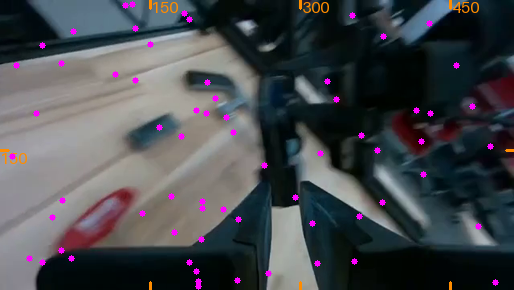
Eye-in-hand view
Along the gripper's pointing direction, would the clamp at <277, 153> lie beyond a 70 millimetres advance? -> No.
